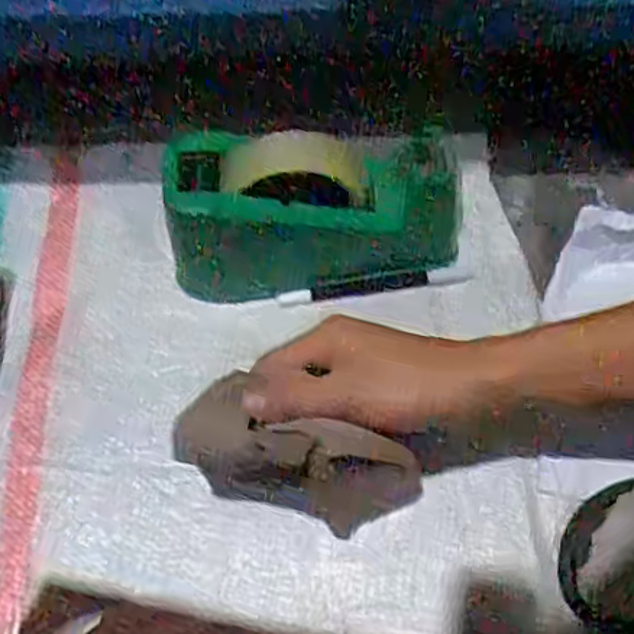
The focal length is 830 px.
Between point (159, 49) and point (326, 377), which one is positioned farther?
point (159, 49)

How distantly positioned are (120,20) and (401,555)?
37.2 cm

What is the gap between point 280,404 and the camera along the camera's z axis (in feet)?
1.465

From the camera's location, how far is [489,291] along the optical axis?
57.5 cm

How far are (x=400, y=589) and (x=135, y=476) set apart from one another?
181 mm

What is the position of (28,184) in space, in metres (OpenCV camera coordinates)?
(-0.215, -0.099, 0.618)

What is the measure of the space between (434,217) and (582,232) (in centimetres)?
10.2

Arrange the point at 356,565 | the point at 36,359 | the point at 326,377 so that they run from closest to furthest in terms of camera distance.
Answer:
1. the point at 326,377
2. the point at 356,565
3. the point at 36,359

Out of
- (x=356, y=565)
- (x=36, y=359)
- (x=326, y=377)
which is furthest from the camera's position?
(x=36, y=359)

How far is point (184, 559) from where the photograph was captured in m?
0.505

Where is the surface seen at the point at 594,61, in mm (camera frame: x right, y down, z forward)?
(149, -137, 441)

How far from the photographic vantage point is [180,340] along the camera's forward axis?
57.5cm

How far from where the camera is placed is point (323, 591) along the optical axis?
0.496 metres

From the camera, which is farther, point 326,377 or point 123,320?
point 123,320

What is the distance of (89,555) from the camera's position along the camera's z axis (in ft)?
1.665

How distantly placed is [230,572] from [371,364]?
0.160 metres

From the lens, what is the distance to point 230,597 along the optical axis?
19.36 inches

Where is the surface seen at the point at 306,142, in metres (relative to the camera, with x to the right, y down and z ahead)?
(-0.007, -0.108, 0.512)

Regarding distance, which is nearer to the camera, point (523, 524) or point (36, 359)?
point (523, 524)

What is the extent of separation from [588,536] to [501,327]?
0.158m

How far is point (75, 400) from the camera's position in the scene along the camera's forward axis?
1.810 feet

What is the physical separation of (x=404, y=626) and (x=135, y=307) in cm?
27.5

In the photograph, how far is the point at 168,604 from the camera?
1.611 feet
